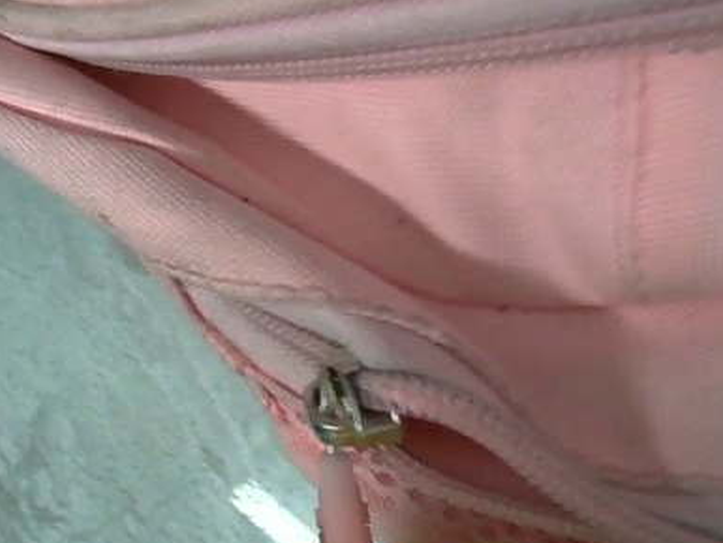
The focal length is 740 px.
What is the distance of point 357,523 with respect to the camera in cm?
8.4

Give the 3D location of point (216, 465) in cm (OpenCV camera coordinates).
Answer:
(-4.3, 5.7, 21.3)

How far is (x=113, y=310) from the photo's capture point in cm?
23.9

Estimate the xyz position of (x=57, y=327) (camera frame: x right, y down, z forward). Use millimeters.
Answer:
(-104, 19, 248)

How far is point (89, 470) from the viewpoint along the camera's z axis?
0.232 meters

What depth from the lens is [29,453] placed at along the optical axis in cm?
24.4

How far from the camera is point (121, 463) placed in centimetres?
22.8

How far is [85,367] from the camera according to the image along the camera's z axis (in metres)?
0.240

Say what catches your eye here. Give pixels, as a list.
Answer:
- metal slider [350, 410]

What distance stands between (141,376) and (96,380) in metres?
0.019

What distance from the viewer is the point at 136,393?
229 mm

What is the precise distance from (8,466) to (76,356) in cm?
4.8

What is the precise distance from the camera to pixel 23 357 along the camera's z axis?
253mm
